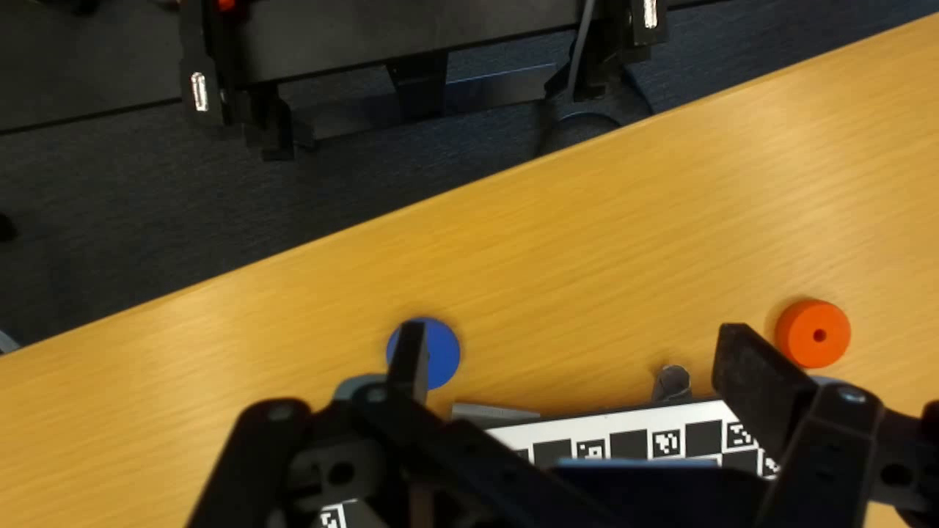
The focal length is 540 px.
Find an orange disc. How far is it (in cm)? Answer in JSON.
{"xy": [803, 333], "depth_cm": 28.6}
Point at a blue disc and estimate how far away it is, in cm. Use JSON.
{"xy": [444, 359], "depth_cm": 27.2}
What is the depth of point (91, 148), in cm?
122.0
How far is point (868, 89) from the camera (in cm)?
27.9
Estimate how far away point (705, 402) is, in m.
0.277
